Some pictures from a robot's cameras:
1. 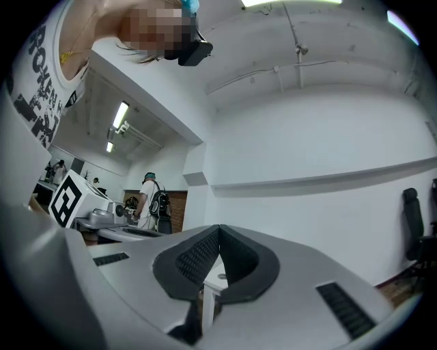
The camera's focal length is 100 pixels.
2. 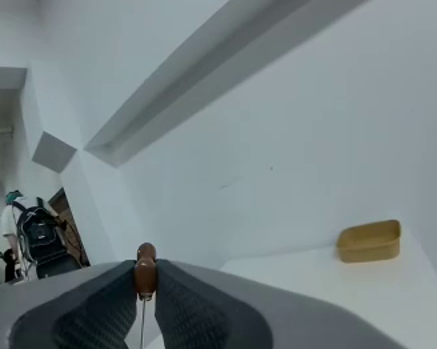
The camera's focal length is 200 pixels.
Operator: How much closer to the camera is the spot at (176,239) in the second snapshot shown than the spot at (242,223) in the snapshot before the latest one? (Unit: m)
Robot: 0.33 m
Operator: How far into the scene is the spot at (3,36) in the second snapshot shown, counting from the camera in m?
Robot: 0.71 m
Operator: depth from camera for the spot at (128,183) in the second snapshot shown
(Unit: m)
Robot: 1.06 m
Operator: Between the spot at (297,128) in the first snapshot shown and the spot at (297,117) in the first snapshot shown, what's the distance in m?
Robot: 0.21 m
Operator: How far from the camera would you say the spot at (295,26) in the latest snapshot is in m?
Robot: 0.57 m
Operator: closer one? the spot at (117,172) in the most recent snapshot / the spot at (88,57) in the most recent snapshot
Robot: The spot at (88,57) in the most recent snapshot
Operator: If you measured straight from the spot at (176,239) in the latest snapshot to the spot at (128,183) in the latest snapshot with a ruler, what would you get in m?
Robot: 0.42 m
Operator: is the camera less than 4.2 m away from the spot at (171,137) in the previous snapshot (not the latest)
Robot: Yes
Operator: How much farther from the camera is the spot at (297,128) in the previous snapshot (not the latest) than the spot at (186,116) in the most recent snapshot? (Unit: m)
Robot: 0.37 m
